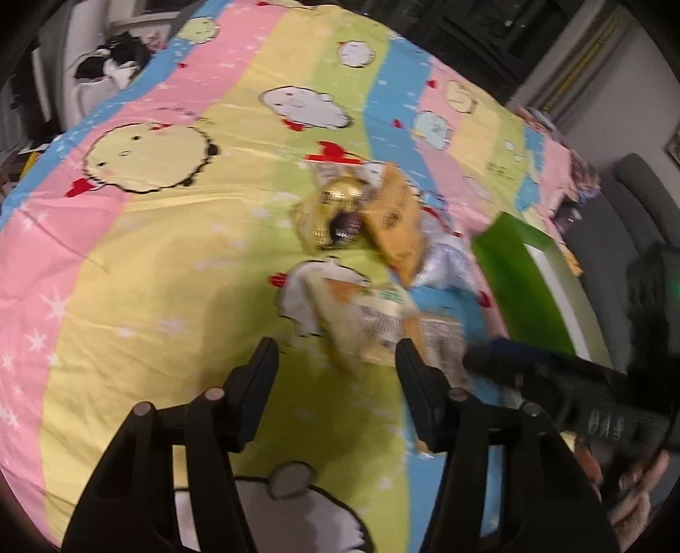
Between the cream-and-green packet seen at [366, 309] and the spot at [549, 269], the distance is 40 cm.
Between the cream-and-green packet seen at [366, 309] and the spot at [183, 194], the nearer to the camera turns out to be the cream-and-green packet seen at [366, 309].
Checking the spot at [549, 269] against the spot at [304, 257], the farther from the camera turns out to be the spot at [549, 269].
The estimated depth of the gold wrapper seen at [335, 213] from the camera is 19 cm.
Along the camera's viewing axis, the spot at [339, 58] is 38 cm out.
